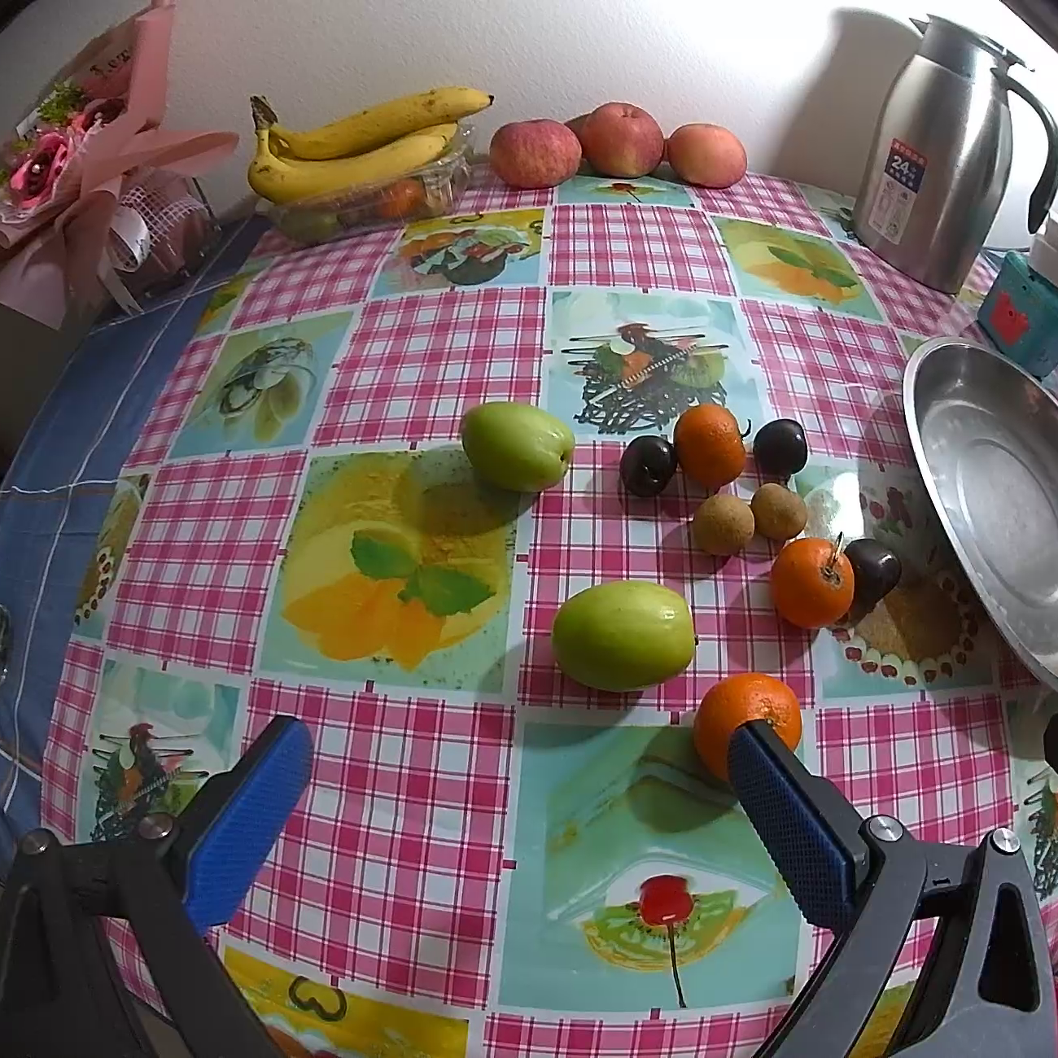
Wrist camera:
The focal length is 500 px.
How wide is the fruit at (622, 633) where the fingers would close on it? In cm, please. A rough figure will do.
5cm
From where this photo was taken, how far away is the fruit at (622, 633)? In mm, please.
162mm
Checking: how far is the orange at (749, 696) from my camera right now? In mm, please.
153mm
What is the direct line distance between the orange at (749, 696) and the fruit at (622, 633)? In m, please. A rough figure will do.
0.05m
